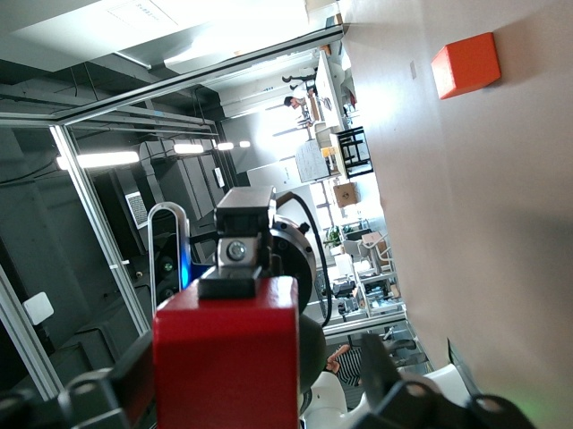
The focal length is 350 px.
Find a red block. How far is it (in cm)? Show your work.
Pixel: (466, 64)
Edges: (459, 41), (473, 90)
Size in pixels = √((473 - 459)² + (90 - 41)²) = 51 px
Actual size ≈ 5.3 cm
Distance = focal length · actual size / size in pixels = 350 · 5.3 / 51 = 36.4 cm
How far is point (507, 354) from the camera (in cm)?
51.8
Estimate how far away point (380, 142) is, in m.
1.10
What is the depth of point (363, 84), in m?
1.12
